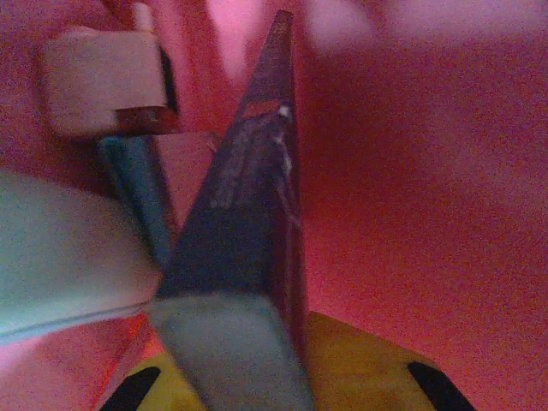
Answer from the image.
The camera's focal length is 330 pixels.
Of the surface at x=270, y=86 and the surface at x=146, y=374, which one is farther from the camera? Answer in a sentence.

The surface at x=270, y=86 is the farther one.

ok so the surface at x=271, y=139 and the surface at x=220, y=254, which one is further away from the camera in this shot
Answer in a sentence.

I'd go with the surface at x=271, y=139.

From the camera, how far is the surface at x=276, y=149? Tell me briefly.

Looks like 2.4 in.

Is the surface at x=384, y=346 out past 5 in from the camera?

No

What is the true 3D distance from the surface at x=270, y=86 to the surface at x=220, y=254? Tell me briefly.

roughly 2.1 in

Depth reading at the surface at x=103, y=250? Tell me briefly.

5.6 in.

